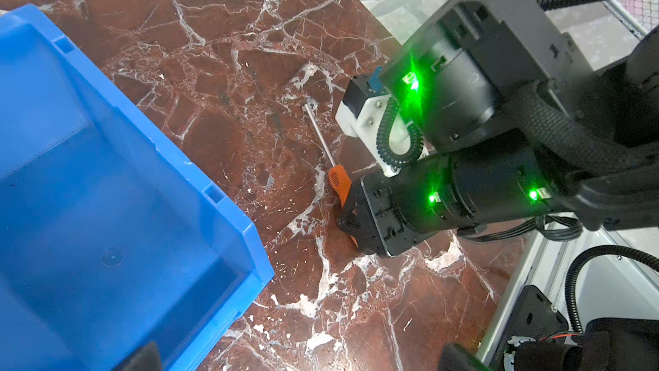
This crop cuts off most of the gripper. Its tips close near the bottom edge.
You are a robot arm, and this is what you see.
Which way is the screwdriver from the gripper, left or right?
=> right
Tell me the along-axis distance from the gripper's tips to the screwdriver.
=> about 24.6 centimeters
